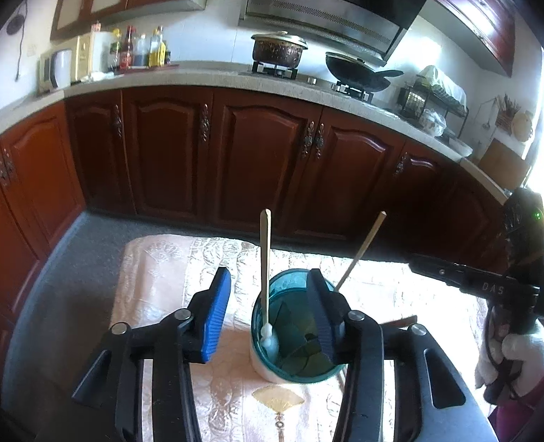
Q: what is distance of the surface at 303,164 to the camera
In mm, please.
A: The surface at 303,164 sits about 867mm away.
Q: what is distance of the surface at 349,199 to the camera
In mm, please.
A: The surface at 349,199 sits about 977mm away.
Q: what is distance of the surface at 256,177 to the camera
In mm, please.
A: The surface at 256,177 sits about 907mm away.
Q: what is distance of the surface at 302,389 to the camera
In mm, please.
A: The surface at 302,389 sits about 245mm away.
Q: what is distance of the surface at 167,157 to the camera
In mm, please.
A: The surface at 167,157 sits about 825mm away.
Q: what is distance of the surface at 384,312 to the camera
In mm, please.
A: The surface at 384,312 sits about 357mm away.
